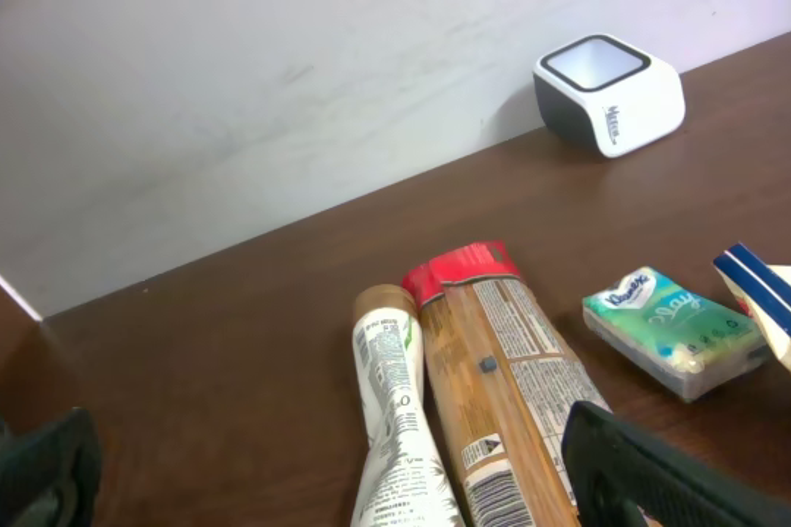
For alignment with the cream tube at (406, 492), is a left correction of the hand required? -> No
How far is the cream tube at (406, 492) beyond where the jaws currently end, along the gripper axis? -> Around 7.9 cm
After a 7.2 cm push forward along its pointing axis, is the end effector still shy of the teal packet at (695, 343)? -> Yes
sideways offset the teal packet at (695, 343) vs gripper -> Right by 18.3 cm
